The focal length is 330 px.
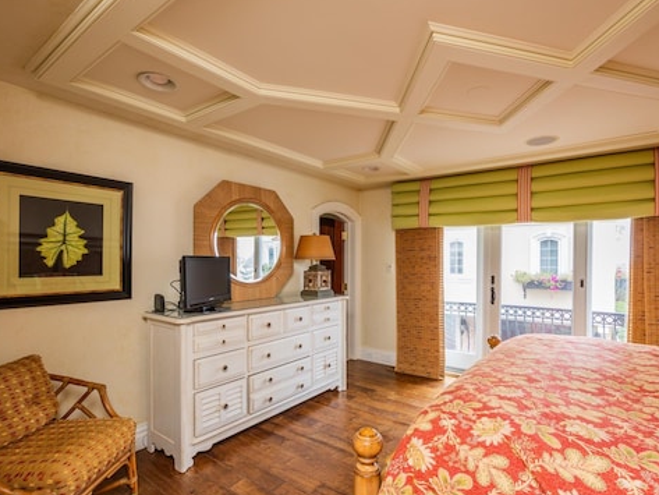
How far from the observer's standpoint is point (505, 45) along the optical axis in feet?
5.20

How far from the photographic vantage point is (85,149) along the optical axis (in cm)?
242

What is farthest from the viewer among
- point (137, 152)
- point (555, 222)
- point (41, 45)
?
point (555, 222)

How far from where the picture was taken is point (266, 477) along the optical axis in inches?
82.0

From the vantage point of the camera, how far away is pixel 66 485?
1.48 meters

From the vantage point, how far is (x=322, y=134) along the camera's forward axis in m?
2.86

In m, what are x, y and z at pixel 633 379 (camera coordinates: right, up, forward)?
(1.54, -0.67, 1.50)

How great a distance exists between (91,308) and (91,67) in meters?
1.47

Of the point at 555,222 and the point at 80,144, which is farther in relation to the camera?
the point at 555,222

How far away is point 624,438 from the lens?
99 centimetres

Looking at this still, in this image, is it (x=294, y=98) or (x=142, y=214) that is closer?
(x=294, y=98)

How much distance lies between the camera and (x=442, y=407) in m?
1.29

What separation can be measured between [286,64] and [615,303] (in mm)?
3603

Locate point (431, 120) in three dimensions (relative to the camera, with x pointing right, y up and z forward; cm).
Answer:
(75, 90, 238)

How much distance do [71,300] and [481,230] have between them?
3.81m

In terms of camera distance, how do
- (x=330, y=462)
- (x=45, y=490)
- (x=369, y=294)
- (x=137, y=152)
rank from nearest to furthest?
(x=45, y=490) < (x=330, y=462) < (x=137, y=152) < (x=369, y=294)

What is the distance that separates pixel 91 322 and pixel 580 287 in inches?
167

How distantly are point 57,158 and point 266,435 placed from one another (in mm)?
2386

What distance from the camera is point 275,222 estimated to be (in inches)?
139

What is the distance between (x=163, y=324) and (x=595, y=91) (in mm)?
3183

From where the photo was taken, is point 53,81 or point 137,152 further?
point 137,152

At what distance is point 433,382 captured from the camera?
368cm

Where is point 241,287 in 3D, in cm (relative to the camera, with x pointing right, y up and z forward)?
(-80, -40, 320)
